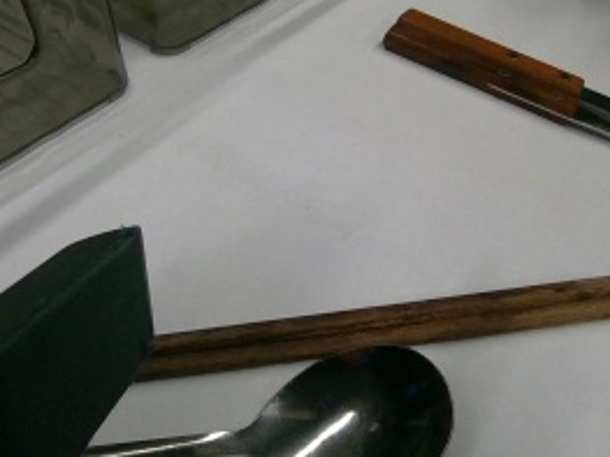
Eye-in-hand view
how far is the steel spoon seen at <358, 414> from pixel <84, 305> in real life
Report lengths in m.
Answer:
Looks like 0.081 m.
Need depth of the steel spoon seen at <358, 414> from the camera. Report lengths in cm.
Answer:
It's about 13.0 cm away.
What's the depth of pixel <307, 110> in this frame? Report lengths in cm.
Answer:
Approximately 21.9 cm.
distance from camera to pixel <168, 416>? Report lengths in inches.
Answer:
It's 5.5 in away.
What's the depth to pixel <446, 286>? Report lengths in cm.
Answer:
I'd say 16.7 cm.
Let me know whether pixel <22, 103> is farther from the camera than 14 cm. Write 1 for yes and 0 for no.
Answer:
1
